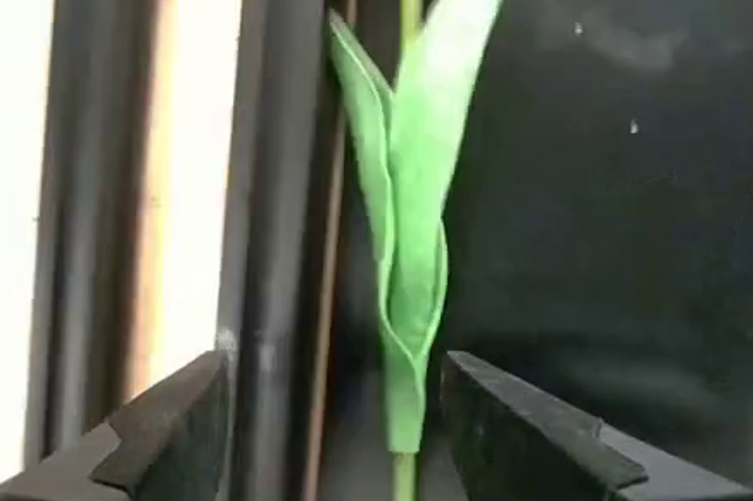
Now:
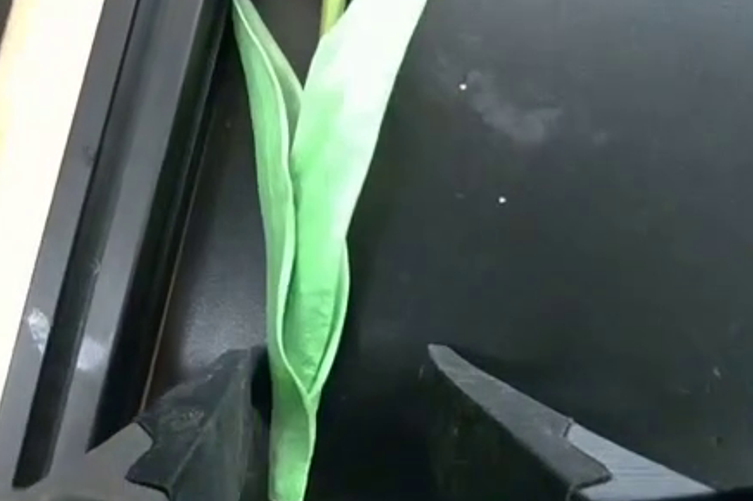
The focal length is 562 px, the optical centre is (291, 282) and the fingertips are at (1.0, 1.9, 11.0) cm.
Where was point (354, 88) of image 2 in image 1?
[438, 90]
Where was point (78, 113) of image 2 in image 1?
[231, 164]
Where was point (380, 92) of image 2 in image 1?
[462, 89]
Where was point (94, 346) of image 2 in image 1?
[274, 351]
